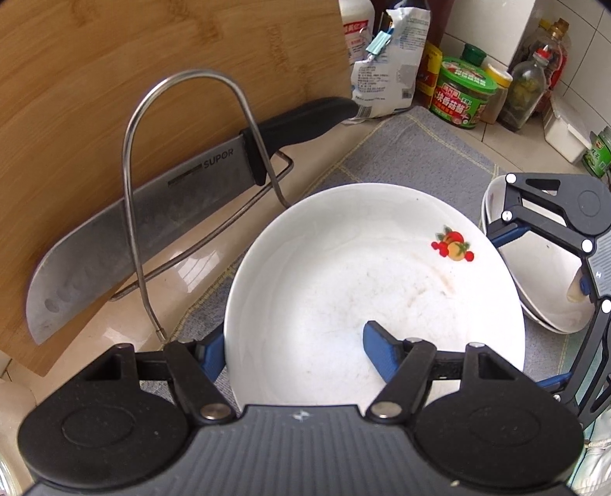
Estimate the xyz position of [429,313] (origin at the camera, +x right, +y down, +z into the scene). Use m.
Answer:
(0.078, 0.041, 0.167)

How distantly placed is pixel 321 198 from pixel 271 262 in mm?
47

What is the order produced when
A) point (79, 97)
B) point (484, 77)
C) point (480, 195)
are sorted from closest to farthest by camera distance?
point (79, 97)
point (480, 195)
point (484, 77)

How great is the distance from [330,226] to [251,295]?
62mm

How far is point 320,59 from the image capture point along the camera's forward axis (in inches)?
8.31

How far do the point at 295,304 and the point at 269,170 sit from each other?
9.3 centimetres

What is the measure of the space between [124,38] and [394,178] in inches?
10.35

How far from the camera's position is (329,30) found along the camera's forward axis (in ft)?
0.665

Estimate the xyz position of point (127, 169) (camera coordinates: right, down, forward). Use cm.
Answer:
(-7.8, -3.5, 10.6)

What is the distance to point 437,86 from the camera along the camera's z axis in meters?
0.339

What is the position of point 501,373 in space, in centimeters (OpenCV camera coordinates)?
(6.3, 3.9, 7.0)

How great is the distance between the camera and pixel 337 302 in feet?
0.545

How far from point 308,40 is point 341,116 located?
0.073 meters

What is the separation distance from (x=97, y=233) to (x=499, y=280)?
9.23 inches

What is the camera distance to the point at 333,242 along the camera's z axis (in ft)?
0.568

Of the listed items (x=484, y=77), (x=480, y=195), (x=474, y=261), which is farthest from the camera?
(x=484, y=77)

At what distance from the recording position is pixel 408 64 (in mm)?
290

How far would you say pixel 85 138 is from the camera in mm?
100

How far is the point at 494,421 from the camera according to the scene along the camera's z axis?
0.144 ft

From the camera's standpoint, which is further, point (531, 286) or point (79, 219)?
point (531, 286)

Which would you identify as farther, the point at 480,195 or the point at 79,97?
the point at 480,195

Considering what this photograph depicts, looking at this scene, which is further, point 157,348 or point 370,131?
point 370,131

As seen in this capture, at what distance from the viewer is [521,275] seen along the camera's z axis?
238 mm
